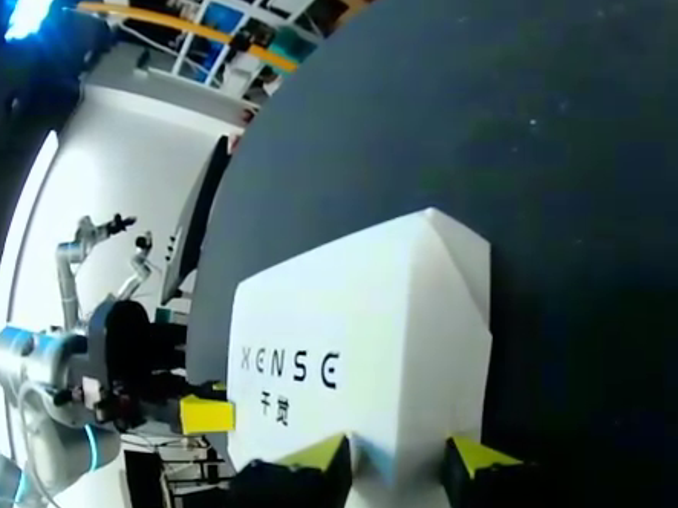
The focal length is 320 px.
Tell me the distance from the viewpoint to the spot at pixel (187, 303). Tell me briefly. 2.653 m from the camera.
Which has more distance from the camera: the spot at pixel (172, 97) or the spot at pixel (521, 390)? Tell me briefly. The spot at pixel (172, 97).
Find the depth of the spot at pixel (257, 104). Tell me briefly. It's roughly 3.304 m from the lens.
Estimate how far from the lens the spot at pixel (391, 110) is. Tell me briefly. It's about 0.234 m away.
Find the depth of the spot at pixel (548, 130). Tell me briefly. About 0.120 m from the camera.
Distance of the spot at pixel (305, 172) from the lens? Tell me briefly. I'd say 0.330 m.
